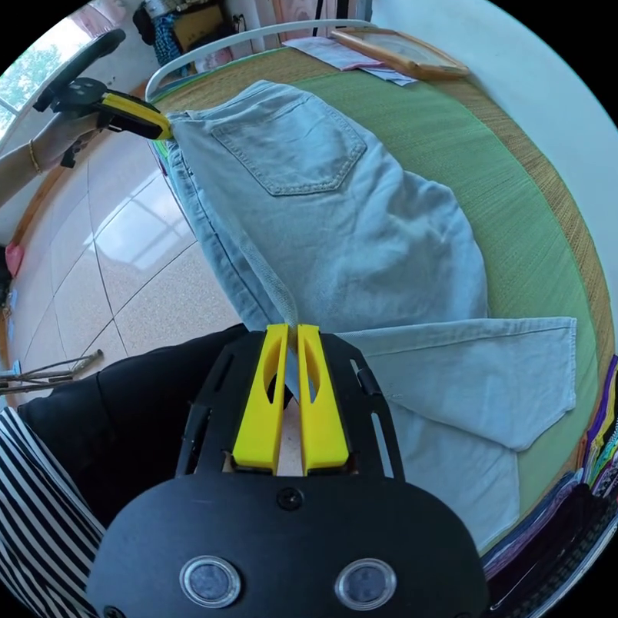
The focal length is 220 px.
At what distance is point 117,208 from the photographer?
114.6 centimetres

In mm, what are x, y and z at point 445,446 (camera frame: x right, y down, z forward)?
(242, 228, 284)

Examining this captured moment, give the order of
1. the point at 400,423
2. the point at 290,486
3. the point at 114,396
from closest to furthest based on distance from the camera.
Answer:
the point at 290,486 < the point at 114,396 < the point at 400,423

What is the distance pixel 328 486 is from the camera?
0.044 meters

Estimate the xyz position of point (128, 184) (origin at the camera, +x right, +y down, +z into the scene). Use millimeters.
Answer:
(-1388, -1045, 1194)

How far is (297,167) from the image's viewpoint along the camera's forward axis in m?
0.341

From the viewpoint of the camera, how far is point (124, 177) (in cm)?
121.7

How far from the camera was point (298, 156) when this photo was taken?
1.137 feet

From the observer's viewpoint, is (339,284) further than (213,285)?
No

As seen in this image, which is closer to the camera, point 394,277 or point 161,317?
point 394,277

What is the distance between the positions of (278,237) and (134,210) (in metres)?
1.530

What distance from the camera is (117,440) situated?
174 mm

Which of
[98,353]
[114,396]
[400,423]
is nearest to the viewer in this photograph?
[114,396]

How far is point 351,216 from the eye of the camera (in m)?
0.324

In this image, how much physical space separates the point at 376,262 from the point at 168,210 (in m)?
1.359

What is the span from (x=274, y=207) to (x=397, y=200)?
20.1 centimetres

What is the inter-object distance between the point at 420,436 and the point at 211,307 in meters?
0.952

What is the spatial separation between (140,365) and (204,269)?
2.753ft

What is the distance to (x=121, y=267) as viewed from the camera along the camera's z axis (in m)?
1.037

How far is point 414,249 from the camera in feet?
1.053

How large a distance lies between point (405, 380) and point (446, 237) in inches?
9.92

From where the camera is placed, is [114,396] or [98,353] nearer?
[114,396]

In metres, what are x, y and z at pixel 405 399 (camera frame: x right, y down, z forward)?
(0.147, 0.131, 0.290)
